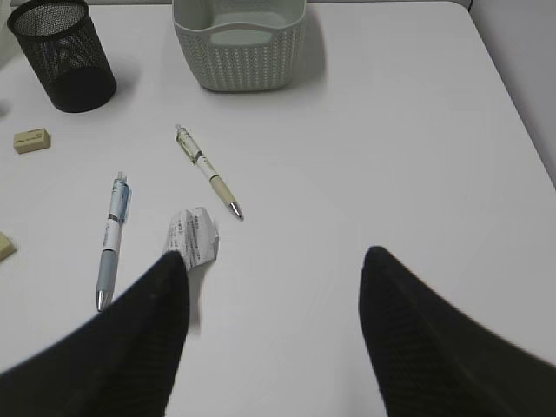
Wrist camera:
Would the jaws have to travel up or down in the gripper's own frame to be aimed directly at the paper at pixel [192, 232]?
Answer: Down.
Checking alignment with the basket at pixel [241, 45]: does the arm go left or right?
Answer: Left.
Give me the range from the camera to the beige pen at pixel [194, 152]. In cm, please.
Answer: Approximately 44.8 centimetres.
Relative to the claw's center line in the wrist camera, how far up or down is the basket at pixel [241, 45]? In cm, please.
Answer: Up 2.8 centimetres.
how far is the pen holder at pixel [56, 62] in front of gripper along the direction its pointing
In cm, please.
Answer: Approximately 36.7 centimetres.
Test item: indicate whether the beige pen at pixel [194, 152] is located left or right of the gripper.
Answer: Left.
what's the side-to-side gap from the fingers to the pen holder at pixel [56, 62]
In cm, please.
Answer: Left 21.9 centimetres.
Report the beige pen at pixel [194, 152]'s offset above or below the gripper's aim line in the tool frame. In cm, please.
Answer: Down 7.4 centimetres.
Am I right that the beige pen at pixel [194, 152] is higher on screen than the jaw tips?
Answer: Yes.
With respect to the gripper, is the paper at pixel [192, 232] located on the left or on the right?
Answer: Left.
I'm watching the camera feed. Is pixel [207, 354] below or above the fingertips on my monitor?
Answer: Below.
